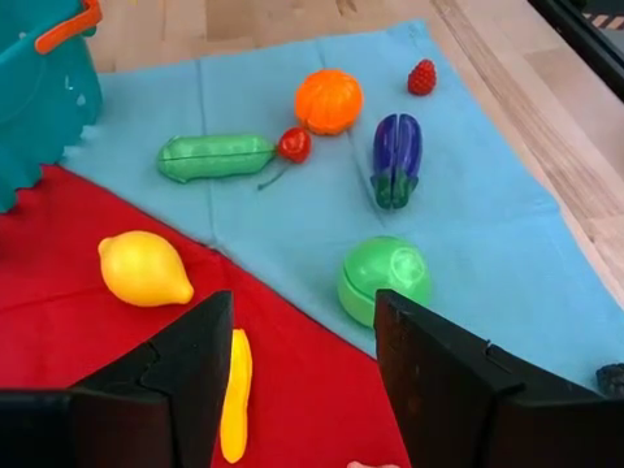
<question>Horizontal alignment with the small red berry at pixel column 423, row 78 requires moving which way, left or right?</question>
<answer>Right.</answer>
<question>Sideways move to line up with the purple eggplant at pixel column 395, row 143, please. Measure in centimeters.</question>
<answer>7.6 cm to the right.</answer>
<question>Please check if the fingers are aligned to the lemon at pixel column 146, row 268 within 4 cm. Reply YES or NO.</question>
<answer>NO.</answer>
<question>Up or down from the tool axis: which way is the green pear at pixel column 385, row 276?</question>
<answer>Down.</answer>
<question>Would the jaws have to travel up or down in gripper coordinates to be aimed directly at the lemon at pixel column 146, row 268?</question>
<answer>Down.</answer>
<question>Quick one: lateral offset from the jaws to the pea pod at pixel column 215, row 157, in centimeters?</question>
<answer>4.7 cm to the left.</answer>
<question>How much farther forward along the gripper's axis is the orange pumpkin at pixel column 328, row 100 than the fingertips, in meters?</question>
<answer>Approximately 0.231 m.</answer>
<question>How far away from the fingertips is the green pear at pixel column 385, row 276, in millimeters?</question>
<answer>Approximately 115 mm.</answer>
